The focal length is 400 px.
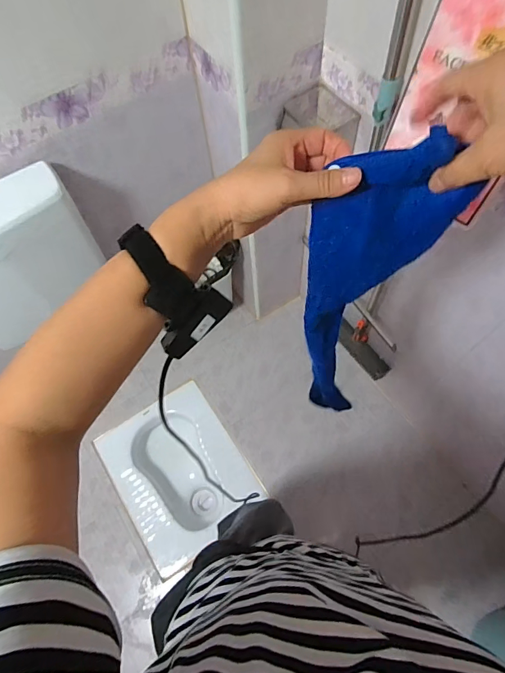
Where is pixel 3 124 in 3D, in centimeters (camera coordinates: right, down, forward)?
(-46.0, -39.1, 74.5)

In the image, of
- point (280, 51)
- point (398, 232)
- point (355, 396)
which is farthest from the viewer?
point (355, 396)

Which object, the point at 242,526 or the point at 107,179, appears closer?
the point at 242,526

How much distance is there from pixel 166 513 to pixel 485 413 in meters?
1.021

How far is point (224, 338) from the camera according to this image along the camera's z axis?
62.75 inches

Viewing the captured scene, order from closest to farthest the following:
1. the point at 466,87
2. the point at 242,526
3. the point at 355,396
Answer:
the point at 466,87 → the point at 242,526 → the point at 355,396

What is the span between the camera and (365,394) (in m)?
1.454

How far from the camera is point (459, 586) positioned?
1172mm

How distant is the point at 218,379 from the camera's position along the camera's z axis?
146.4 cm

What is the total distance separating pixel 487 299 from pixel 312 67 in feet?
1.910

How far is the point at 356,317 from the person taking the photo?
1.291 metres

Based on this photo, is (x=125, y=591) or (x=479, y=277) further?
(x=125, y=591)

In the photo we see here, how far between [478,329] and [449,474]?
2.061ft

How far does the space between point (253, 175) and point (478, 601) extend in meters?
1.377

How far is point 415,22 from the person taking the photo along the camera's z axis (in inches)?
23.41

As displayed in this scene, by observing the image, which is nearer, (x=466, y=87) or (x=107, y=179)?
(x=466, y=87)

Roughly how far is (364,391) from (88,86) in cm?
120.0

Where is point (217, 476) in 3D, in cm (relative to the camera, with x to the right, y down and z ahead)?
(-11.9, 47.5, 137.1)

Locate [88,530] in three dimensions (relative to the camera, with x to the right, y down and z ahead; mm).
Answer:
(-516, 611, 1269)

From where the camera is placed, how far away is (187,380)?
1510 millimetres

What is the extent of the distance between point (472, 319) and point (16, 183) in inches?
37.42

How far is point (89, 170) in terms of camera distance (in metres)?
0.897

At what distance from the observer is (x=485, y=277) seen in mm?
754
